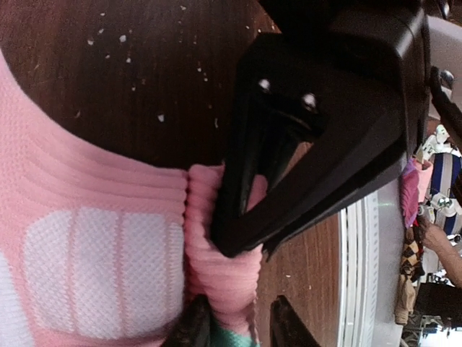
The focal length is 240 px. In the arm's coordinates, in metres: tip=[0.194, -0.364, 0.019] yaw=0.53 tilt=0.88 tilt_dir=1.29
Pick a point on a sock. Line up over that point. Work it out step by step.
Sock: pixel (228, 280)
Going straight down, the gripper lands at: (215, 296)
Error right in the picture ~ -0.011 m (measured in the arm's xy plane; from this camera angle, the point appears right of the landing spot)
Error up in the picture ~ 0.015 m
Picture right, in the arm's axes = (cos(yaw), sin(yaw)) = (cos(0.53), sin(0.53)) = (0.863, 0.506)
Picture up, in the arm's axes = (-sin(yaw), cos(yaw)) = (-0.506, 0.863)
Move = error right * picture right + error up * picture up = -0.011 * (0.863, 0.506) + 0.015 * (-0.506, 0.863) = (-0.017, 0.007) m
Target = tip + move = (0.194, -0.364) + (-0.017, 0.007) = (0.177, -0.357) m
Length of the move = sqrt((-0.017)**2 + 0.007**2) = 0.018 m
Lined up already (within 0.02 m)? 0.018 < 0.02, so yes
